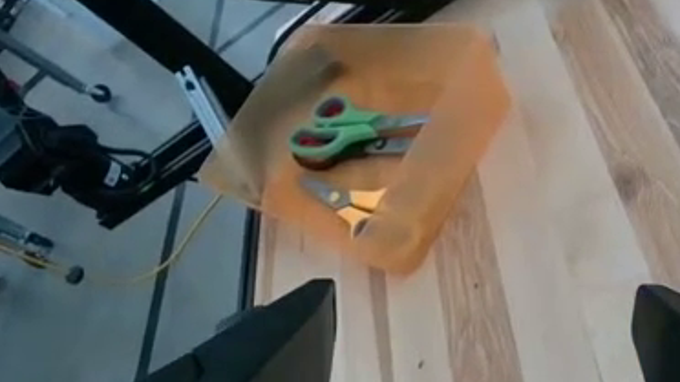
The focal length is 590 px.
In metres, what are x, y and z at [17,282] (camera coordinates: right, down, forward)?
(-1.679, 0.487, 3.415)

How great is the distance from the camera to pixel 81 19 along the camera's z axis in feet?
13.264

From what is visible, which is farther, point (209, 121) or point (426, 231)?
point (209, 121)

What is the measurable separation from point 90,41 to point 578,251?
4397mm

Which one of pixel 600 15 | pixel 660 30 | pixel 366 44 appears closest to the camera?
pixel 660 30

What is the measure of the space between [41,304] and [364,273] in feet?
9.810

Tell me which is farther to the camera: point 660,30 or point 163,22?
point 163,22

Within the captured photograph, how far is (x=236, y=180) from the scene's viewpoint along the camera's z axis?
22.38 inches

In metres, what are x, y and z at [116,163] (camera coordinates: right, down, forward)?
(-0.272, -0.033, 0.788)

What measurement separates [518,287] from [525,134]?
12.1cm

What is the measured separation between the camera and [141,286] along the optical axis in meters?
2.497

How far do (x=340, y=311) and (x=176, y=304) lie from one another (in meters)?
1.918

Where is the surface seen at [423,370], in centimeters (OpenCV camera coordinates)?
(5.4, 11.5, 37.4)

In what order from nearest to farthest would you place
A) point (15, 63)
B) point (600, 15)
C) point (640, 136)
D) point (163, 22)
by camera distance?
point (640, 136) < point (600, 15) < point (163, 22) < point (15, 63)

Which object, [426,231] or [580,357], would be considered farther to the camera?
[426,231]

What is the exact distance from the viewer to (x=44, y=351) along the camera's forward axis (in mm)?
2774

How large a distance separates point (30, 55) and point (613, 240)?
158.85 inches

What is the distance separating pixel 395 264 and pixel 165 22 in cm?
34.1

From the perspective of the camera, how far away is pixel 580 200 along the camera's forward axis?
35.8 cm

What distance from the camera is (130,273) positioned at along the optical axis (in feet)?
8.564

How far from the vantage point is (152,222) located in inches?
107.22

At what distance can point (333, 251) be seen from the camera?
494mm

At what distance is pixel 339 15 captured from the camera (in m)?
0.637
